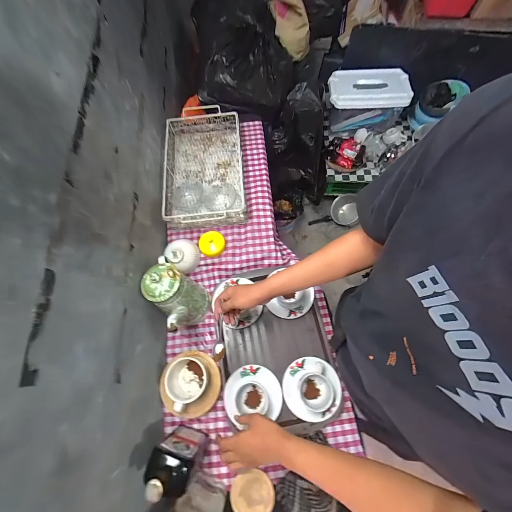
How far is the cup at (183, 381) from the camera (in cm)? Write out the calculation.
Endpoints: (179, 357), (179, 413)
Physical span ≈ 14.0 cm
Span in pixels = 413 - 357 = 56 px
Focal length ≈ 240 px
Distance from the camera = focal length * physical span / span in pixels = 240 * 14.0 / 56 = 60.0 cm
